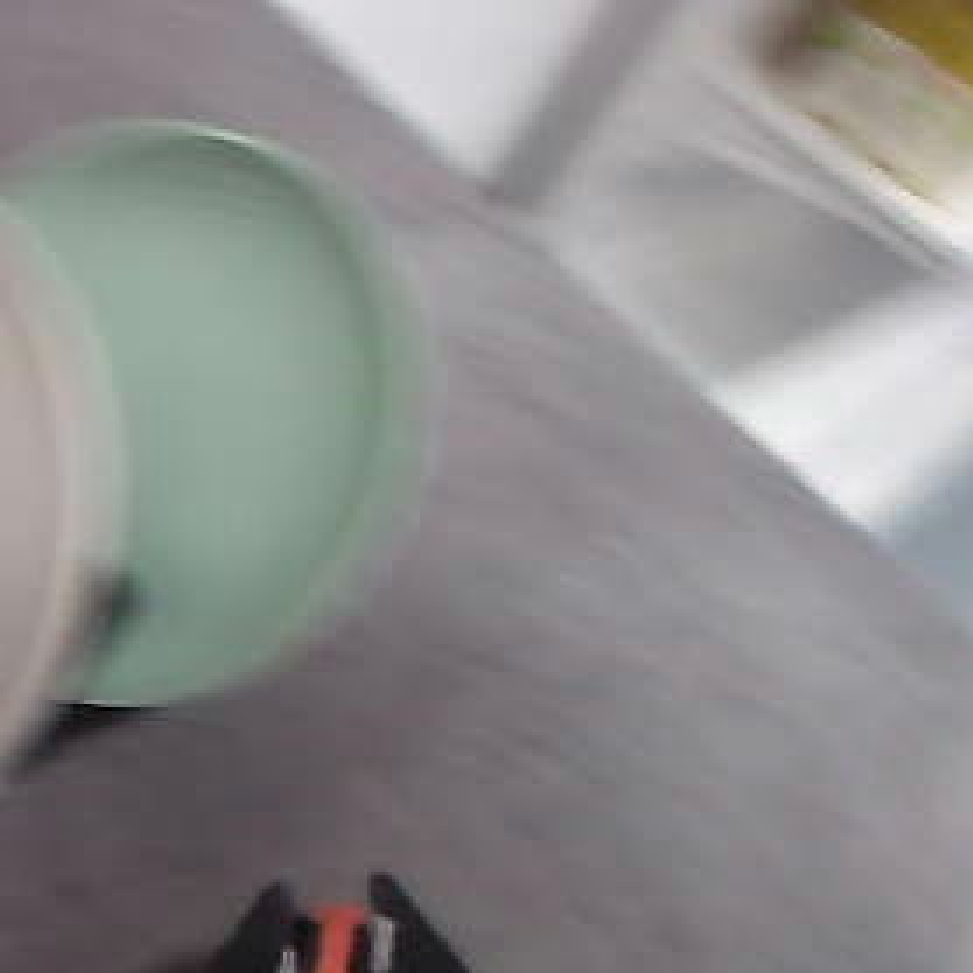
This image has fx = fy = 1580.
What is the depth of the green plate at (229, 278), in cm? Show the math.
Physical span ≈ 19.0 cm
Edges: (192, 128), (267, 662)
Apparent span = √((267 - 192)² + (662 - 128)²) = 539 px
Depth = focal length · physical span / apparent span = 1580 · 19.0 / 539 = 55.7 cm
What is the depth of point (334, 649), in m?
0.681
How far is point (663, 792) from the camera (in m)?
0.713
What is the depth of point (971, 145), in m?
1.649
